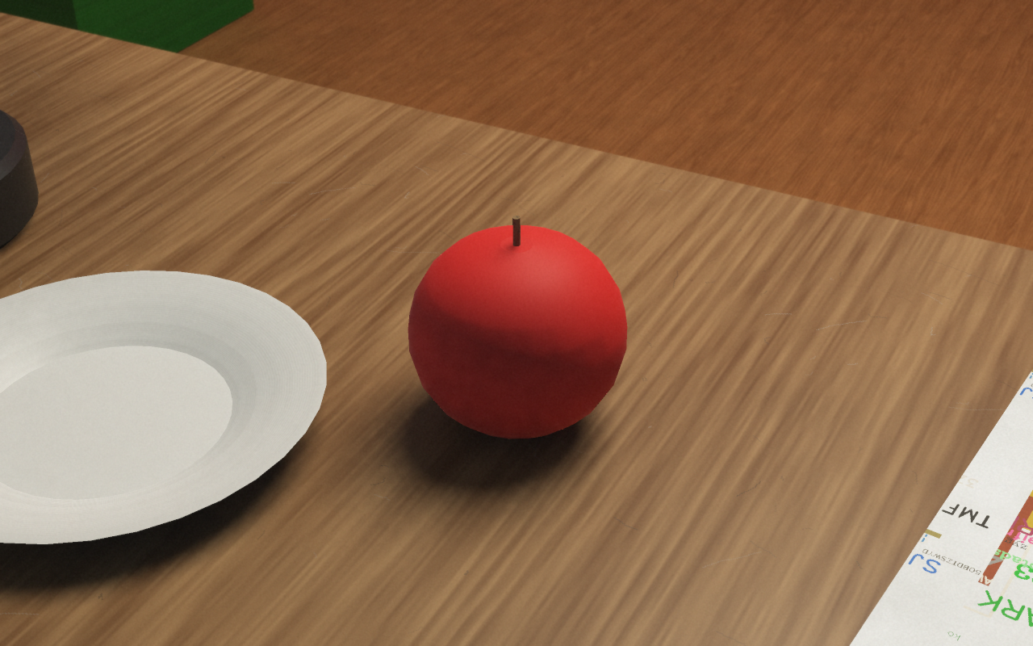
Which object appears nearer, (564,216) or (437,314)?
(437,314)

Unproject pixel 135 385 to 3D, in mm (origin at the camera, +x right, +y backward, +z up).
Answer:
(-138, -525, -23)

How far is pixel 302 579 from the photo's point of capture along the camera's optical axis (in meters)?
0.447

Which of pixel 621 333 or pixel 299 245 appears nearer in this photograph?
pixel 621 333

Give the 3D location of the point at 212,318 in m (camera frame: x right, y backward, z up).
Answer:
(-0.114, -0.548, 0.002)

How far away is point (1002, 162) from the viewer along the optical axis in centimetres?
231.8

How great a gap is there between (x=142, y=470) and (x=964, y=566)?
265mm

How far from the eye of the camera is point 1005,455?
0.479m

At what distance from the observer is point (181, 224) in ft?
2.065

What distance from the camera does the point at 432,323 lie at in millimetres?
473

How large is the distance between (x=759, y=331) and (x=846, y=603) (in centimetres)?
14.5

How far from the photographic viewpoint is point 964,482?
46.8 centimetres

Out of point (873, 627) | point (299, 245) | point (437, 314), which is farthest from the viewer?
point (299, 245)

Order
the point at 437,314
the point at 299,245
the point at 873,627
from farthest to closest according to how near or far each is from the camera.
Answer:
1. the point at 299,245
2. the point at 437,314
3. the point at 873,627

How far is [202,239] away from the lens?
0.618 metres

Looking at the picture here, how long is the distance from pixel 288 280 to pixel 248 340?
0.060m

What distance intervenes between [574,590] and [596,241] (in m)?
0.208

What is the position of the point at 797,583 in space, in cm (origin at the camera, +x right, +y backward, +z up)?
(8.6, -44.3, -7.9)

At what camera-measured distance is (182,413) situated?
0.510 m

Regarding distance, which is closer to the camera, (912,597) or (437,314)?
(912,597)

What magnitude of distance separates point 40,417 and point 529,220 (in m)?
0.223

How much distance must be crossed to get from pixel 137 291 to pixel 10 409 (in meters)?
0.071

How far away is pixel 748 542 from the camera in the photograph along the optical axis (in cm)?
45.9
